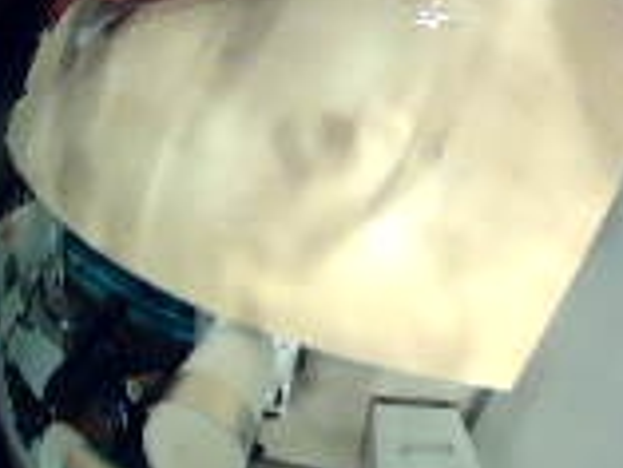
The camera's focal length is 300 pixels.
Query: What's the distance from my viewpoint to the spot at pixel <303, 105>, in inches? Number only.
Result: 11.2
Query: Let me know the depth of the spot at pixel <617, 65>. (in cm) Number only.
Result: 18.3
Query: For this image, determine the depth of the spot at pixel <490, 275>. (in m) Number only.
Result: 0.275
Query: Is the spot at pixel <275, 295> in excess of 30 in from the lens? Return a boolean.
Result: false
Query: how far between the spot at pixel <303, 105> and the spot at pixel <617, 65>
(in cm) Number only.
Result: 33.6
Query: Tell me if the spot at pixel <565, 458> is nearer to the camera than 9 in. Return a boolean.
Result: false
